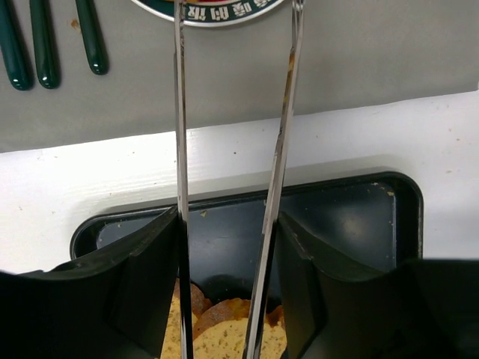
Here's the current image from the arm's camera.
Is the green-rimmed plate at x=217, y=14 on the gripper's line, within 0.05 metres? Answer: yes
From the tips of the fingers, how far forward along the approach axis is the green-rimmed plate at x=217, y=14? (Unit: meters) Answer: 0.166
